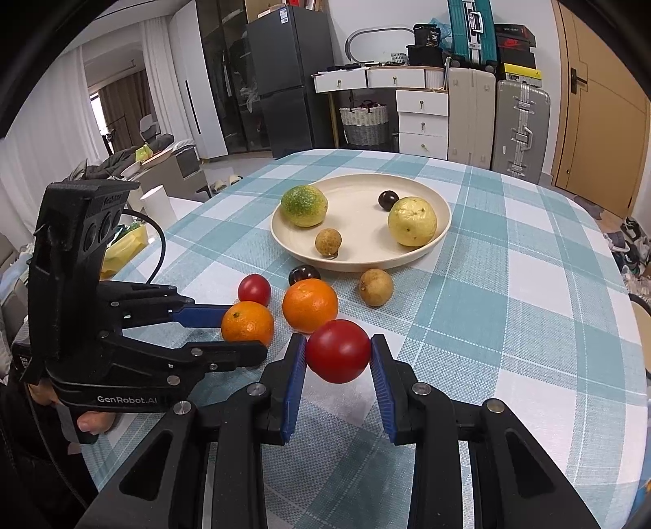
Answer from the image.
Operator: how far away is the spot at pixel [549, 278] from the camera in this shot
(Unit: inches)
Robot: 7.4
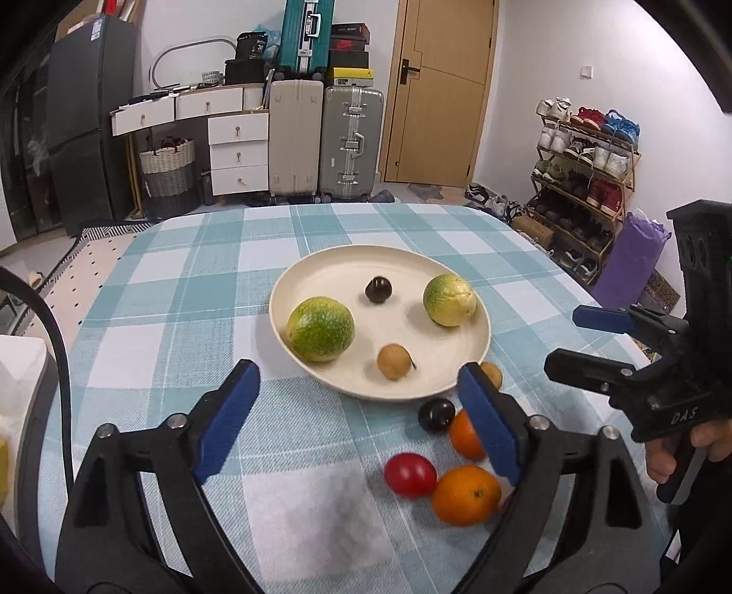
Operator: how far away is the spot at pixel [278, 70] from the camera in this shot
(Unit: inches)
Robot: 63.9
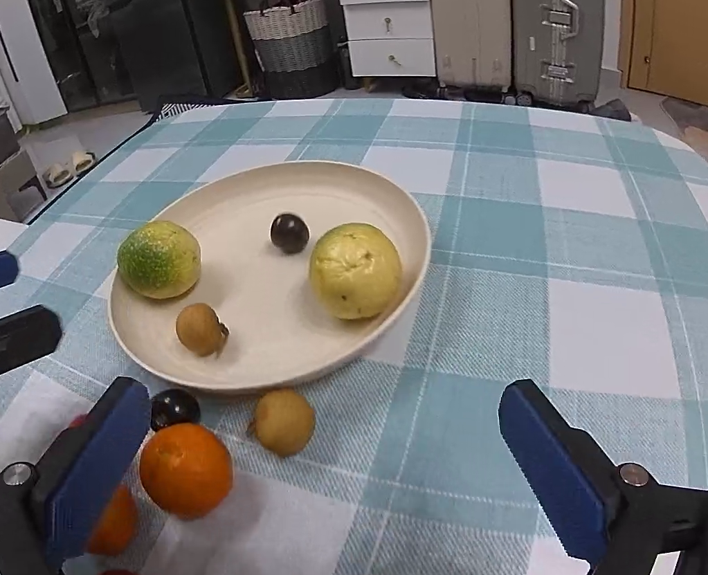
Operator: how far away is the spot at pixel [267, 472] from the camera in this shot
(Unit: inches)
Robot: 7.0
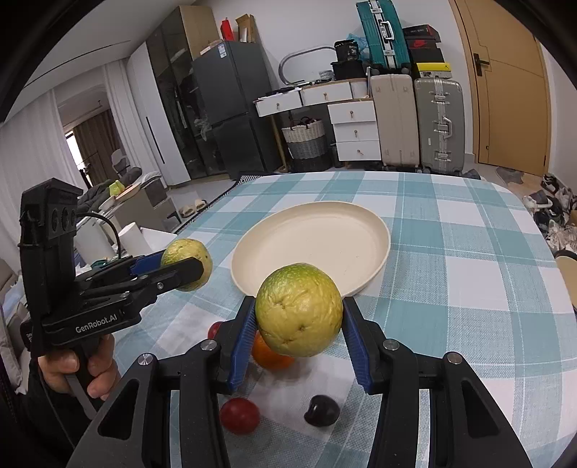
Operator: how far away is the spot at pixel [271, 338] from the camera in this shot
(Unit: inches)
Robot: 3.8
